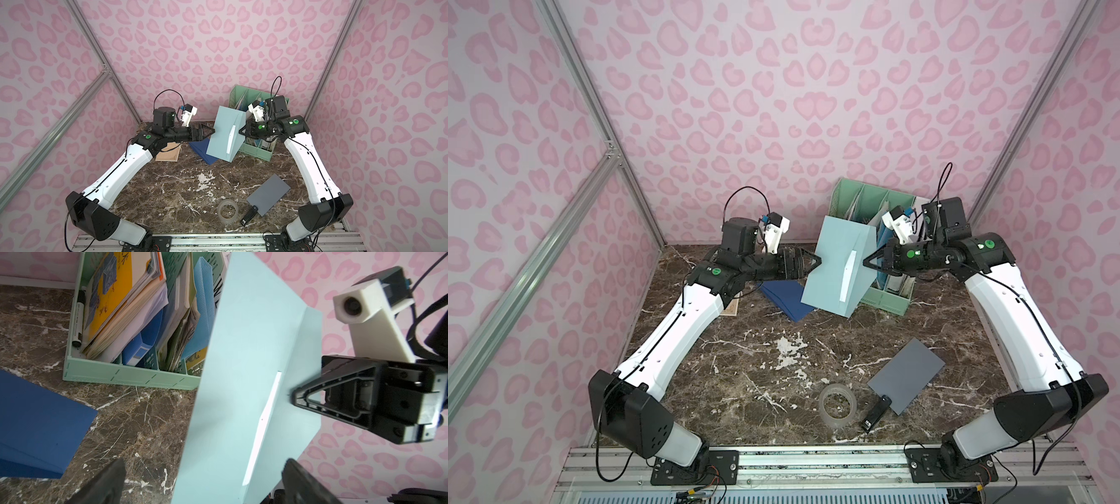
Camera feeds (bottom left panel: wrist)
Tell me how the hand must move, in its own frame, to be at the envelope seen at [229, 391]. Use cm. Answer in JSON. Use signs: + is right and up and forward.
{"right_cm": 2, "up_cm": 2, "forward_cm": 4}

